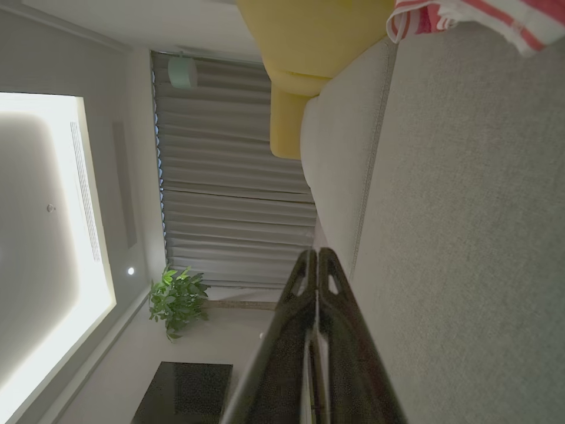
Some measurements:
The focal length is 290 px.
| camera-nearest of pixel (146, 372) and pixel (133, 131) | pixel (146, 372) |
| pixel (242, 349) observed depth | 3.14 metres |
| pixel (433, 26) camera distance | 0.20 metres |
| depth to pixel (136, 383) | 2.73 metres |
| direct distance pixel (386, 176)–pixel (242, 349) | 3.27 metres |
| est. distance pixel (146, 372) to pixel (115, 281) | 1.23 metres |
